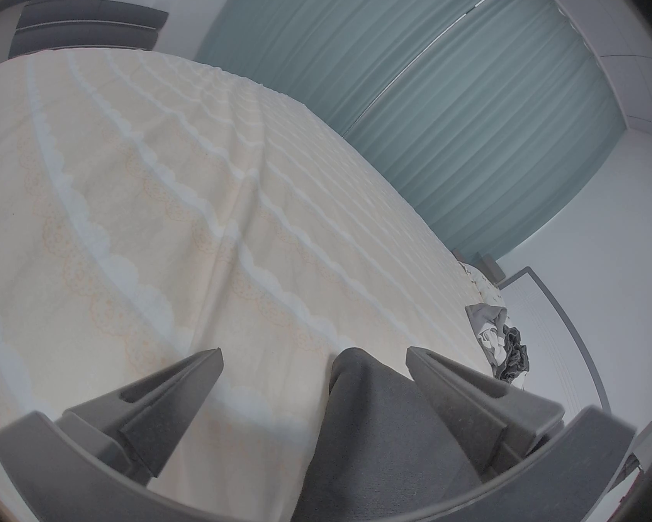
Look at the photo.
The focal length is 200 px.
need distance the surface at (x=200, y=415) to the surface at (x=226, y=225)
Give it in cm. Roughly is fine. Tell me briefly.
Around 12 centimeters.
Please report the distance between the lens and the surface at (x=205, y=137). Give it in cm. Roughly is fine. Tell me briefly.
Approximately 18 centimeters.
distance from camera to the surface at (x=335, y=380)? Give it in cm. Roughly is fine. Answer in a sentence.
The camera is 12 centimeters from the surface at (x=335, y=380).
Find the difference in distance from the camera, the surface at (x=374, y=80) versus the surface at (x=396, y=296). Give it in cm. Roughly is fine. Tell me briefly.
Around 79 centimeters deeper.
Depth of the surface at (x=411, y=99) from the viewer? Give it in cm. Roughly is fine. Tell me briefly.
Close to 109 centimeters.
